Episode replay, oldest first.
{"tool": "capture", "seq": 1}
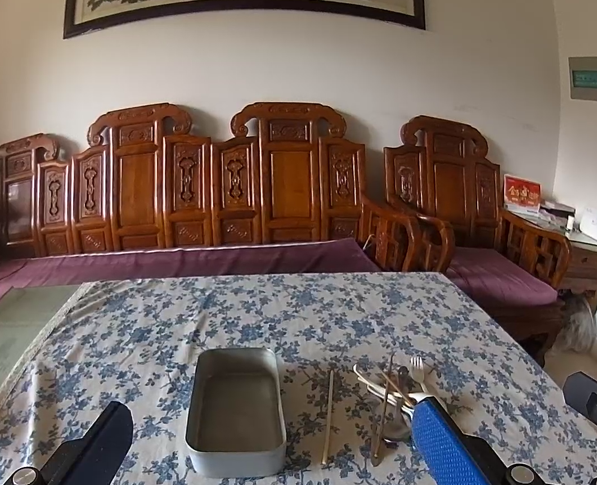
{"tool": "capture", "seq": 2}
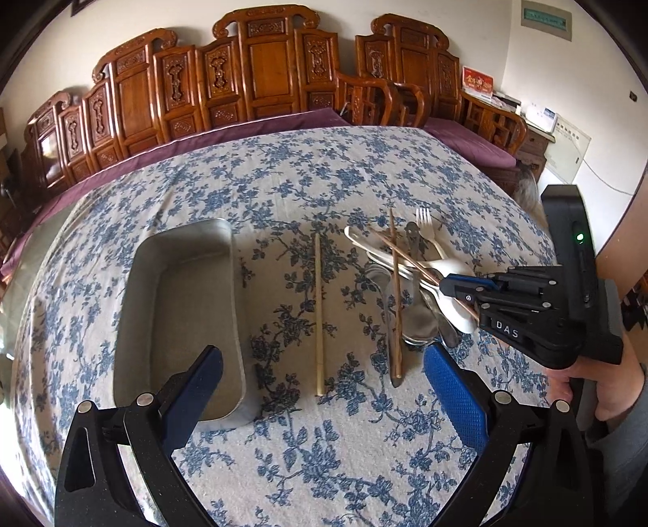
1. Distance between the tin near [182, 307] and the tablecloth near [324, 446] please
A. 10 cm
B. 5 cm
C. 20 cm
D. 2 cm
C.
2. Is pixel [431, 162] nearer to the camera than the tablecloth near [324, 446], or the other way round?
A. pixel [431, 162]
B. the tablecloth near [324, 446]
B.
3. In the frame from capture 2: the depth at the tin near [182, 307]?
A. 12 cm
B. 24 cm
B.
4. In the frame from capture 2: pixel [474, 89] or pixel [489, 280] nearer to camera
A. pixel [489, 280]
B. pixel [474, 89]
A.
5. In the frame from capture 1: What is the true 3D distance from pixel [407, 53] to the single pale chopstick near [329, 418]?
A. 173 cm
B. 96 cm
A.
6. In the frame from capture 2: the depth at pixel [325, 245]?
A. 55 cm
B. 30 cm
B.
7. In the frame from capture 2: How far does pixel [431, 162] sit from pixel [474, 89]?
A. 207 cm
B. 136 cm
B.
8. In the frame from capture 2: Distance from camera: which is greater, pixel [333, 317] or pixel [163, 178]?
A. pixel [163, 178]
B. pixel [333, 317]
A.
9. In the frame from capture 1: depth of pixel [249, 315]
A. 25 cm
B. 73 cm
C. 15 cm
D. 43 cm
B.
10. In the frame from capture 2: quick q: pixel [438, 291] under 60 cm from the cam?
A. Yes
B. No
A.
